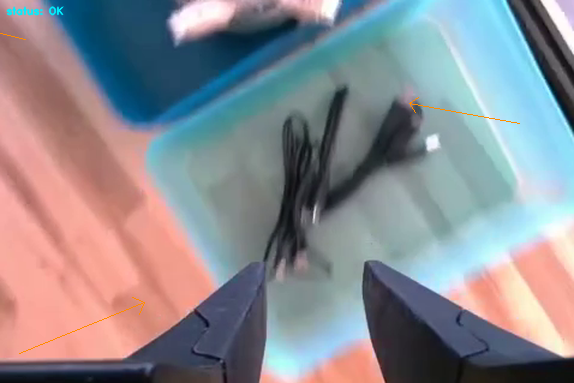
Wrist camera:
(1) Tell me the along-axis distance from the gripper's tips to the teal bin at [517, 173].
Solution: 21.0 cm
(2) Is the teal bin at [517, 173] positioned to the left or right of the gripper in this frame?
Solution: Right
